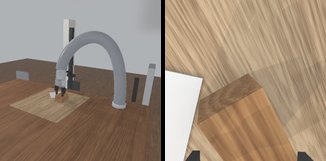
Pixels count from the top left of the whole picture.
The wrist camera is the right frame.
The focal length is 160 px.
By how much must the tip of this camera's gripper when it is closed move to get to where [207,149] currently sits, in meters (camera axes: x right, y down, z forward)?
(-0.043, 0.007, 0.031)

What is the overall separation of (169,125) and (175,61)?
61 mm

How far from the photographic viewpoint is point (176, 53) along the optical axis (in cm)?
13.2

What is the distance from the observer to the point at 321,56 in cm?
16.6

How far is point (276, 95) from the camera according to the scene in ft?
0.544

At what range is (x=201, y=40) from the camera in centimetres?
13.4

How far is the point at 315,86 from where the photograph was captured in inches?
6.86

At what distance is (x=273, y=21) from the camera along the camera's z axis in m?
0.144

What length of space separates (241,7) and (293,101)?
4.29 inches

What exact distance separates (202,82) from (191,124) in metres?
0.044

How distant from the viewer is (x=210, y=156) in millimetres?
168

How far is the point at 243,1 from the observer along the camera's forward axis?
5.25 inches

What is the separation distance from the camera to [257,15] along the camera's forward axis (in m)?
0.139

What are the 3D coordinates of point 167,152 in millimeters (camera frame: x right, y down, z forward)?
(-78, 72, 152)

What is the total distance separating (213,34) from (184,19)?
26 mm

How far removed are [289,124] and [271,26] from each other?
4.25 inches

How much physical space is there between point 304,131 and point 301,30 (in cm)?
11.4

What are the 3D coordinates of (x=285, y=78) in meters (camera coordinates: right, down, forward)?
(0.040, -0.002, 0.163)

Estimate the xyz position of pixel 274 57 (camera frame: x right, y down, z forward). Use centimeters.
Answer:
(2.8, -2.2, 15.4)
